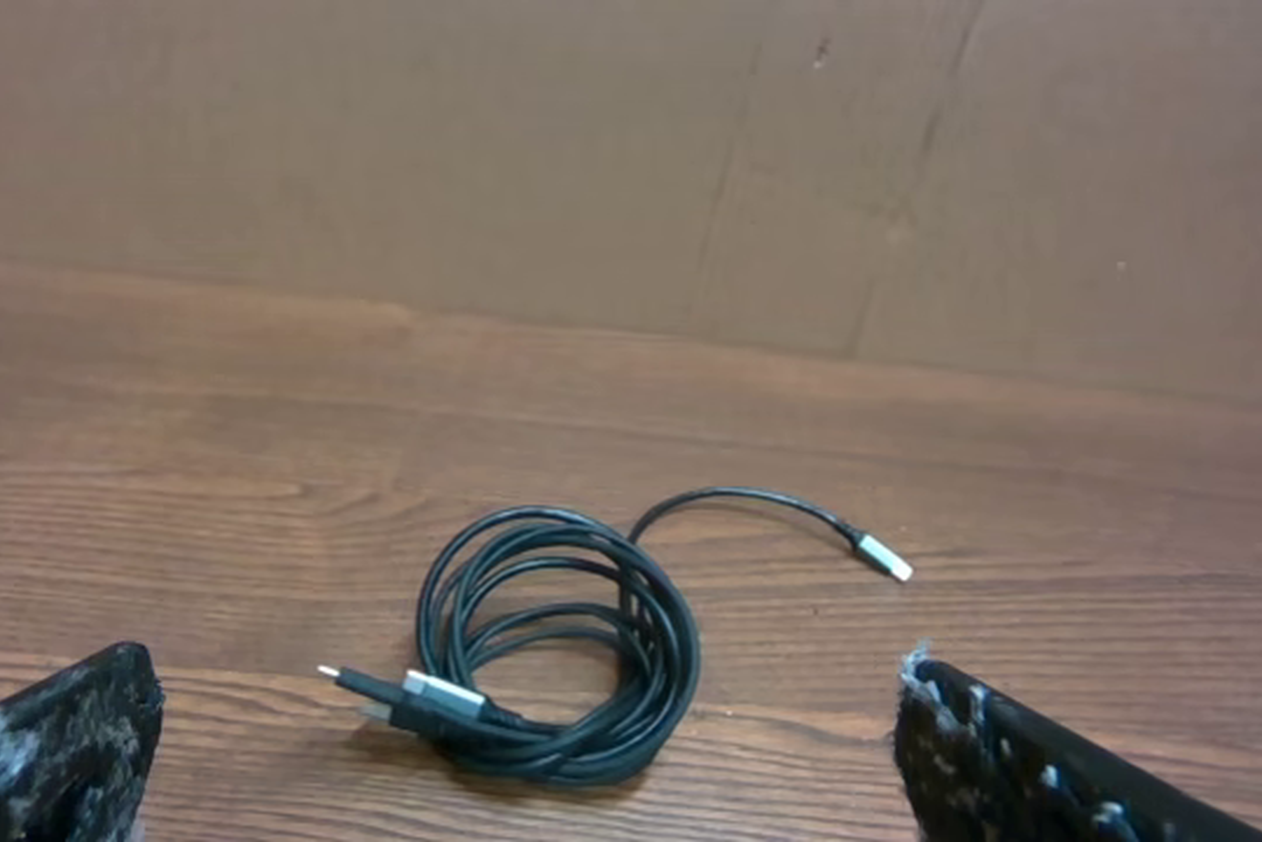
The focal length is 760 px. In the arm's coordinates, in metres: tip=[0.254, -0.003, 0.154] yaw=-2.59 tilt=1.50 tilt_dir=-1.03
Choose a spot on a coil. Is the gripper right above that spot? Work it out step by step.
Coil: at (557, 644)
Where the gripper would land: below the picture
Gap right in the picture ≈ 0.032 m
Gap up in the picture ≈ 0.166 m
Picture right, in the arm's axes = (cos(yaw), sin(yaw)) = (cos(-2.59), sin(-2.59)) = (-0.852, -0.524)
Picture up, in the arm's axes = (-sin(yaw), cos(yaw)) = (0.524, -0.852)
Move = gap right × picture right + gap up × picture up = 0.032 × (-0.852, -0.524) + 0.166 × (0.524, -0.852) = (0.060, -0.158) m
Target = tip + move = (0.254, -0.003) + (0.060, -0.158) = (0.314, -0.161) m
Distance to move = √(0.060² + (-0.158)²) = 0.169 m
Lined up (within 0.02 m)? 0.169 ≥ 0.02, so no
